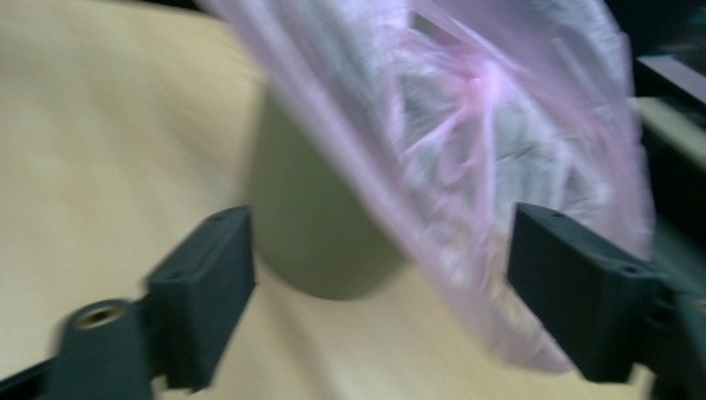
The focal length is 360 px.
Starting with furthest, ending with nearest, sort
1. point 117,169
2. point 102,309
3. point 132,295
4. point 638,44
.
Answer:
point 638,44
point 117,169
point 132,295
point 102,309

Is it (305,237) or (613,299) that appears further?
(305,237)

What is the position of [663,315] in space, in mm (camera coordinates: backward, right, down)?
(-60, 52, 19)

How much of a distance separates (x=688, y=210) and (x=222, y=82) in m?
2.011

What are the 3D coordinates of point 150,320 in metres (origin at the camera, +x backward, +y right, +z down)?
(-0.065, -0.036, 0.022)

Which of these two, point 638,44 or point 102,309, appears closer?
point 102,309

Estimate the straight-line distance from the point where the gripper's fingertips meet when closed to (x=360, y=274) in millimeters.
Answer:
160

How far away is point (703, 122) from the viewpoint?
128.5 centimetres

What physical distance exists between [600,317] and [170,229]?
277mm

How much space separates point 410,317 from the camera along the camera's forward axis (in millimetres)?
312

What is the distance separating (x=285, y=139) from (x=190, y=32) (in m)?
0.358

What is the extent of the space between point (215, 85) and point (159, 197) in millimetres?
186

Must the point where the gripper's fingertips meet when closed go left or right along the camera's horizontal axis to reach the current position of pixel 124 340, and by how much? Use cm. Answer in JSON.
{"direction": "left", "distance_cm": 4.4}

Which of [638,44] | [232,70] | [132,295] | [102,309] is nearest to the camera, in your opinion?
[102,309]

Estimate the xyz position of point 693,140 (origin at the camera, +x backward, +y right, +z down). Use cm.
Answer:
(-115.2, 109.2, -18.9)

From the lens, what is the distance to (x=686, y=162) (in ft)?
5.059

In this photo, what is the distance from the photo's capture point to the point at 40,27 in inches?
14.45

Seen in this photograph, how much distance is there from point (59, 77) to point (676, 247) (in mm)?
2126

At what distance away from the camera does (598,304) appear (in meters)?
0.064

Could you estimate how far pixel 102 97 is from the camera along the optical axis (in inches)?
13.24

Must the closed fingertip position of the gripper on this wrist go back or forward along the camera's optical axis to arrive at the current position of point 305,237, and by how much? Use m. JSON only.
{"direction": "forward", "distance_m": 0.137}

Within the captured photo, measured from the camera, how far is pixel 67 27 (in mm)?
383

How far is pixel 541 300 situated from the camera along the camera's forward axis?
0.079m

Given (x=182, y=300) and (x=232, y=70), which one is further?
(x=232, y=70)

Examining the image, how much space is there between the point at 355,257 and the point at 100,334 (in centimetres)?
19.8

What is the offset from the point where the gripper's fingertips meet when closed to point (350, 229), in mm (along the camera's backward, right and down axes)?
(-119, -10, 12)

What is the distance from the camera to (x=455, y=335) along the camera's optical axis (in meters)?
0.319
